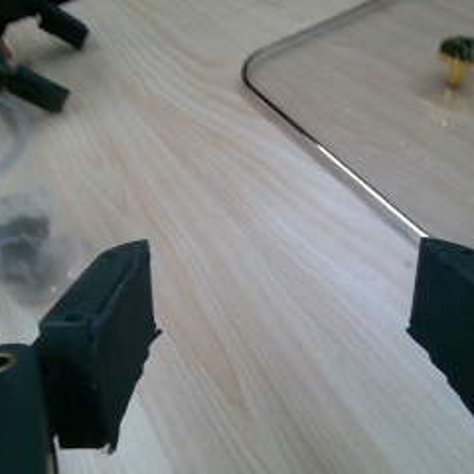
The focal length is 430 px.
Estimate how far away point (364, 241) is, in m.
0.239
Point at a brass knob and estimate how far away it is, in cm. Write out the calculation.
Pixel: (463, 50)
Edge pixels: (445, 39), (471, 67)
Apparent size = √((471 - 445)² + (67 - 39)²) = 38 px
Physical size ≈ 2.7 cm
Distance from the camera = focal length × physical size / apparent size = 430 × 2.7 / 38 = 30.6 cm
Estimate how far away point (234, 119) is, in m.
0.314
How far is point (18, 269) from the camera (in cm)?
21.0
